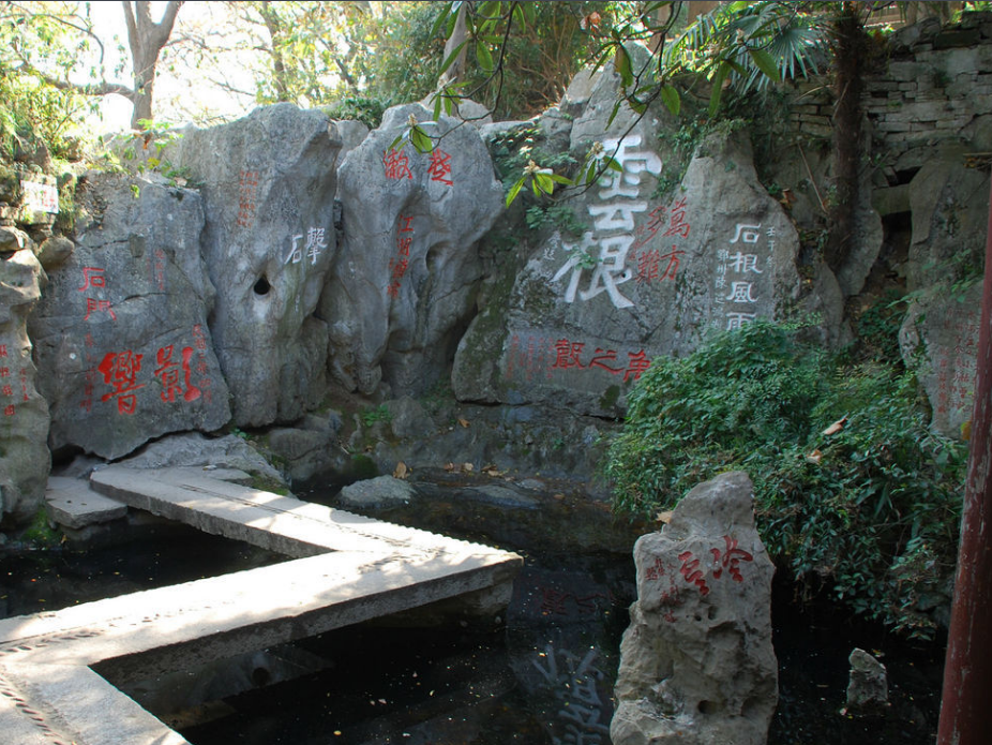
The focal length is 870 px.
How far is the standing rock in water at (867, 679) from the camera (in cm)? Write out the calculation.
Edges: (861, 648), (859, 712)
Physical span ~ 30.0 cm
Span in the image = sqrt((861 - 859)**2 + (712 - 648)**2) = 64 px
Distance from the camera = focal length * physical span / span in the image = 870 * 30.0 / 64 = 407.8 cm
